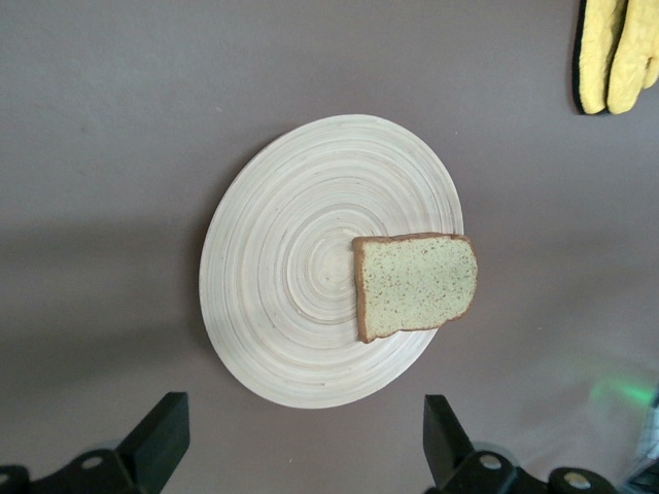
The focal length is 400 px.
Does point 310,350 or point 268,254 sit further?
point 310,350

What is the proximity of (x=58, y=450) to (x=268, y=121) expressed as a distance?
33.4 cm

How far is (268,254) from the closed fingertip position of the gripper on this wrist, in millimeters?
224

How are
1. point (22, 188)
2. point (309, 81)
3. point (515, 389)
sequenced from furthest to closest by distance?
point (515, 389), point (309, 81), point (22, 188)

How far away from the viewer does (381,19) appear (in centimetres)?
39.6

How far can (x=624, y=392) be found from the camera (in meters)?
0.895

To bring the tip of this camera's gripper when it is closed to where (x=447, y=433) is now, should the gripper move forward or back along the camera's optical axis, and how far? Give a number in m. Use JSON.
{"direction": "back", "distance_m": 0.045}

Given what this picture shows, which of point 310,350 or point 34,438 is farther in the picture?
point 310,350

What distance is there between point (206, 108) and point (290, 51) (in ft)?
0.309

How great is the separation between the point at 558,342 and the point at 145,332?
669mm

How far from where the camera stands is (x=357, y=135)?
0.378 m

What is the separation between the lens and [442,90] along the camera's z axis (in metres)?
0.453

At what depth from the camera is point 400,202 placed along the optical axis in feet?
1.430

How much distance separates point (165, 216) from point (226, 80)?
12.6 cm

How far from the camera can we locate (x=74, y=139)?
0.292 m

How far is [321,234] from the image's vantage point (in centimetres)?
40.6

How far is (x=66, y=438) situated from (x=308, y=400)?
0.711ft

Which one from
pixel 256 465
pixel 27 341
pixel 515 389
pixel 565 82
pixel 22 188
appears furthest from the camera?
pixel 515 389

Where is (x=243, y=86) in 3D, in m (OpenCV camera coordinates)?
(-0.077, -0.143, 0.345)

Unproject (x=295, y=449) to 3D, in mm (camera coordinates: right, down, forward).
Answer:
(-44, 229, 460)

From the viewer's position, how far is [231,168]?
35.7 cm

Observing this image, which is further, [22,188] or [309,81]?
[309,81]

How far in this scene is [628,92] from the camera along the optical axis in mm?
584

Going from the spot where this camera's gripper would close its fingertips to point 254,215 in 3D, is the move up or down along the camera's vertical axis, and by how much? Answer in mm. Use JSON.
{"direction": "up", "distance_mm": 94}

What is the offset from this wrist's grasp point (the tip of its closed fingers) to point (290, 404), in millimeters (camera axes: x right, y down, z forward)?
(-33, 95, 244)

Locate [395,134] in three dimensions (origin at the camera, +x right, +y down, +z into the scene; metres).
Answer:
(0.062, -0.116, 0.393)

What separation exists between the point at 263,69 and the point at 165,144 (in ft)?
0.355
